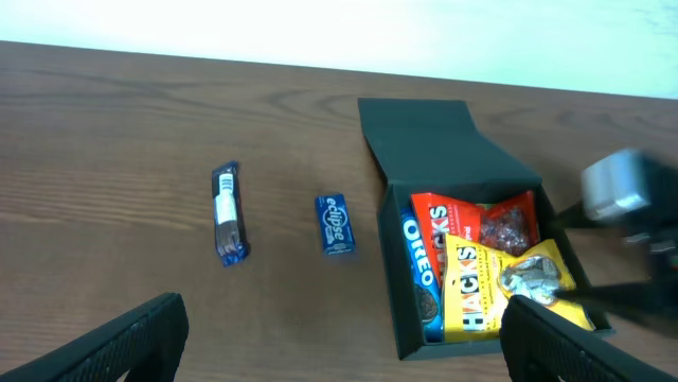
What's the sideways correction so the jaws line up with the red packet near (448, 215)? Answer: Probably 12.6 cm to the right.
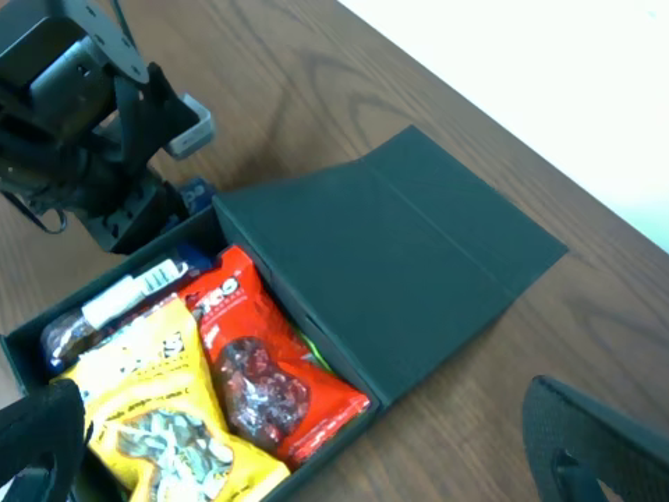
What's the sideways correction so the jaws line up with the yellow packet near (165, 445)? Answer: Probably 8.5 cm to the left.
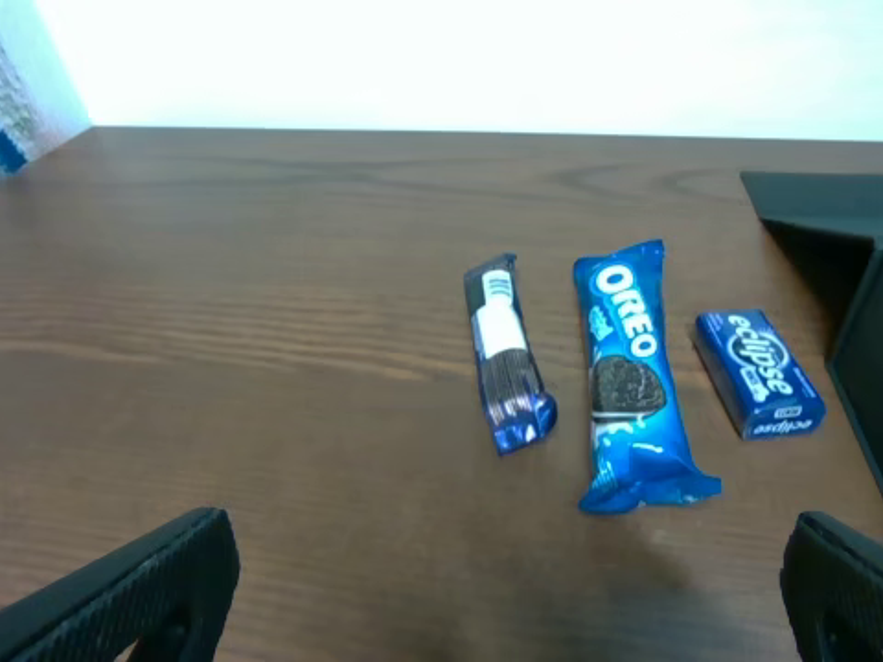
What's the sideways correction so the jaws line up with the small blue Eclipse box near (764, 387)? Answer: Probably 12.8 cm to the right.
